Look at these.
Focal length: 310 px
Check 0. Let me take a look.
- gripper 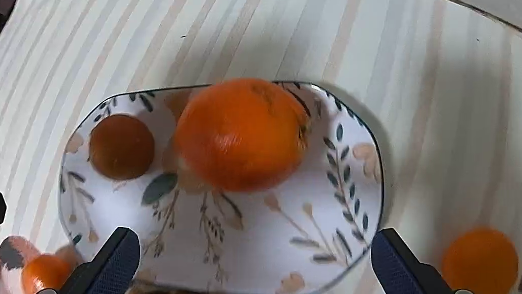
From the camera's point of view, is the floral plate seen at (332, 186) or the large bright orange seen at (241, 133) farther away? the floral plate
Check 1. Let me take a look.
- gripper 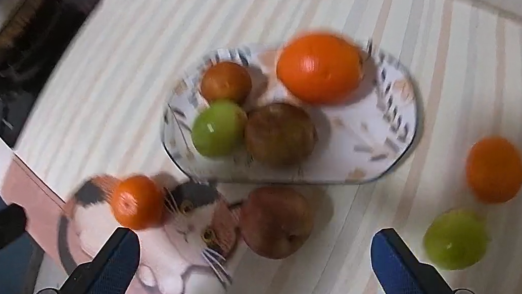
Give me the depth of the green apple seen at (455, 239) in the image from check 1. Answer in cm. about 21.2 centimeters
